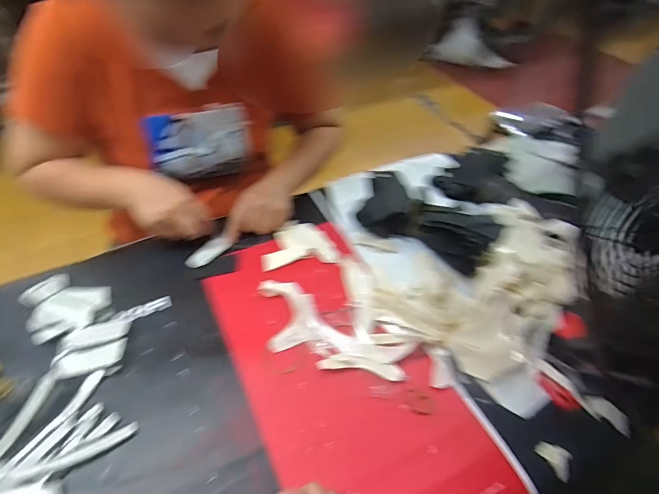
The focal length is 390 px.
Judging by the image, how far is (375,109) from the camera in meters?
2.277

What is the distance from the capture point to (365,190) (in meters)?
0.633

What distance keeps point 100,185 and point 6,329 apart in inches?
8.41

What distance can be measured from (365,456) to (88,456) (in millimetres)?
285

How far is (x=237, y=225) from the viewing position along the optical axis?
0.578 m

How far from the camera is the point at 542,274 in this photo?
0.511 meters

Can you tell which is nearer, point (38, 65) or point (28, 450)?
point (28, 450)

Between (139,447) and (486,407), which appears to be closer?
(139,447)

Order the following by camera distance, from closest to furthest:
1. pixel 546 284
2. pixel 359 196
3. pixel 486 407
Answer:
pixel 486 407
pixel 546 284
pixel 359 196

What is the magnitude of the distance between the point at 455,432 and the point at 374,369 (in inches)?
4.19

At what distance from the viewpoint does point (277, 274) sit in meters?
0.555

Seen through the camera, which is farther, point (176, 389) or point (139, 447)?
point (176, 389)

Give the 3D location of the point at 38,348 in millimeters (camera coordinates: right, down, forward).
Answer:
(-353, 123, 446)

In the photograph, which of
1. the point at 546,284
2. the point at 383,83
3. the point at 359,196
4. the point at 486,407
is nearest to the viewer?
the point at 486,407

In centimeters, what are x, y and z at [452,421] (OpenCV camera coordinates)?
(13.4, 19.2, 44.5)

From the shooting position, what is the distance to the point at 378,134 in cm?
233.2

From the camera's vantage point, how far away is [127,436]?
39.9 centimetres

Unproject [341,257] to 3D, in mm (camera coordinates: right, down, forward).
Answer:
(16, 16, 579)

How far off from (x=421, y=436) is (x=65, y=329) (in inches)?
17.26

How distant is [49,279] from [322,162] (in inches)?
18.75

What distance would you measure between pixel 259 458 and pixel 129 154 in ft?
1.565

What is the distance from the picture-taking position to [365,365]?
0.473 meters

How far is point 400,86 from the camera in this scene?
219.9 centimetres
